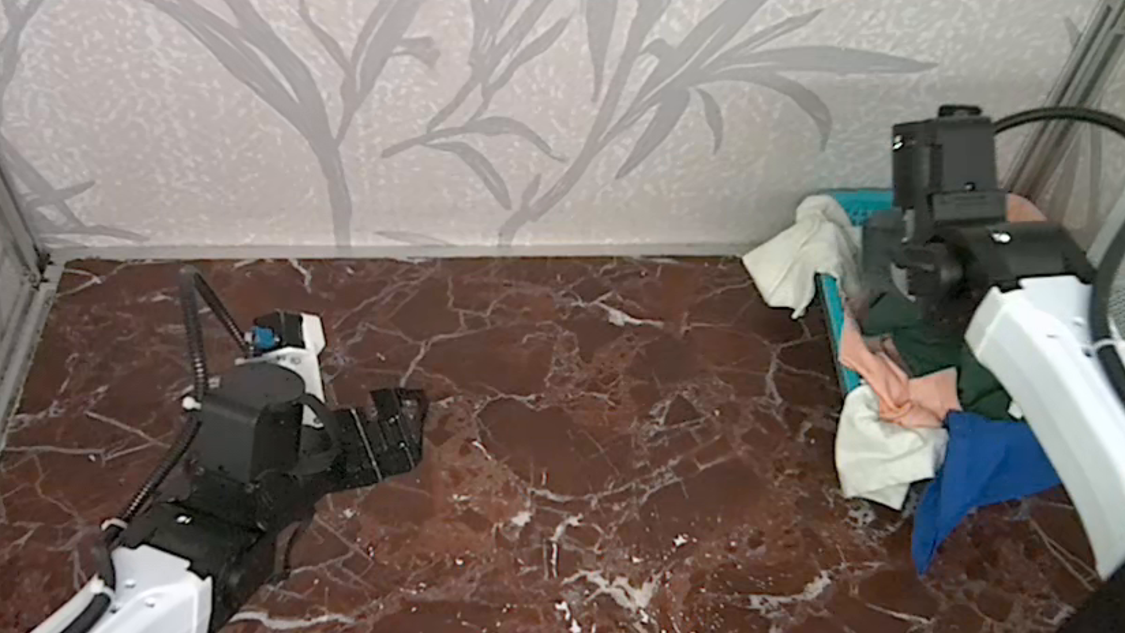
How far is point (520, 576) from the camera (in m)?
0.966
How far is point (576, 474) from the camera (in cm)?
104.8
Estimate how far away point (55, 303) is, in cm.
120.4
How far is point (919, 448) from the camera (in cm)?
92.7
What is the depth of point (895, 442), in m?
0.941
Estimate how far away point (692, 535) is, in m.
0.995
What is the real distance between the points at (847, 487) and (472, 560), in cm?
36.8
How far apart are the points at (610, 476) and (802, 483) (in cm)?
20.0
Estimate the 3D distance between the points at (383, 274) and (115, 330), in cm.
32.1
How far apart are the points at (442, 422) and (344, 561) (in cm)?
18.9
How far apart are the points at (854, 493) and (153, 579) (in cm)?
66.9
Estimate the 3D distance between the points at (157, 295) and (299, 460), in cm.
58.3
